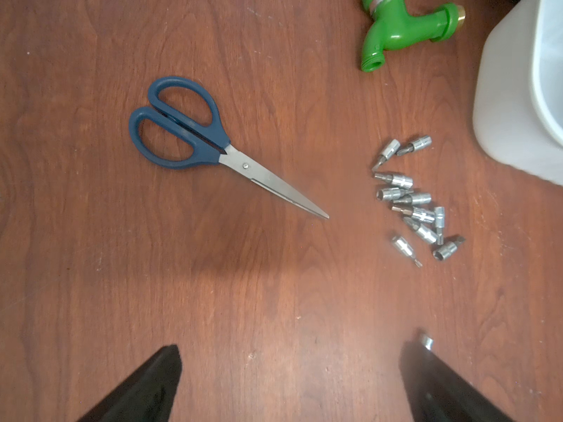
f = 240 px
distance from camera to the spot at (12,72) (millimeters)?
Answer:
188 mm
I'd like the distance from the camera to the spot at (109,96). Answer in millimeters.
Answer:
193 mm
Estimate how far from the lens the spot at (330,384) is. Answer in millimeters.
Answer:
189 mm
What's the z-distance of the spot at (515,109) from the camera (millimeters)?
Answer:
179 mm
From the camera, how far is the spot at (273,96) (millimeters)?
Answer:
208 mm
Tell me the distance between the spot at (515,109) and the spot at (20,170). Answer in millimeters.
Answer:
376 mm
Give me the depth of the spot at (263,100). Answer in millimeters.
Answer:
206 mm
